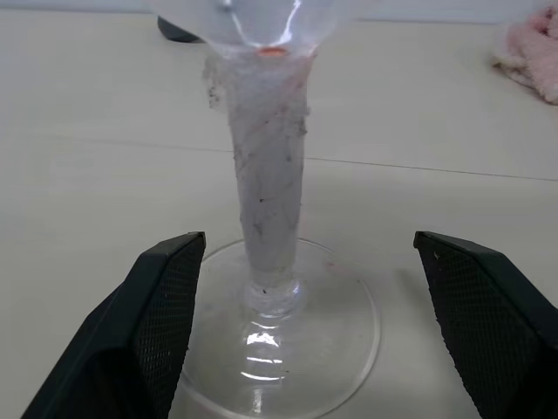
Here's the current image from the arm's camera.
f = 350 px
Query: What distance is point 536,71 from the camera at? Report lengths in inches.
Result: 10.5in
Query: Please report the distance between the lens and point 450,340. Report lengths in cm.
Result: 8.1cm
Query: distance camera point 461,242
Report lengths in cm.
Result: 8.5cm
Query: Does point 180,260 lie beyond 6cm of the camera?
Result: yes
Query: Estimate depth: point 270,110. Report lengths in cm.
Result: 6.9cm
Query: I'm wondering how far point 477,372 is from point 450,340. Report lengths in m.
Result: 0.011m
